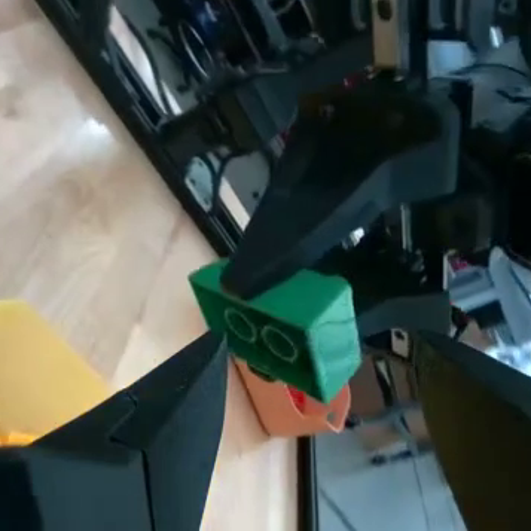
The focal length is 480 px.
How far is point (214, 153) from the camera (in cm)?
56.4
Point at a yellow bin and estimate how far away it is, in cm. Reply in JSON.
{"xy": [37, 380], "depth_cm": 23.7}
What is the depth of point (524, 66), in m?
0.191
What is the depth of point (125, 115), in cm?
51.2
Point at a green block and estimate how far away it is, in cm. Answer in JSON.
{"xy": [289, 329], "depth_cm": 12.2}
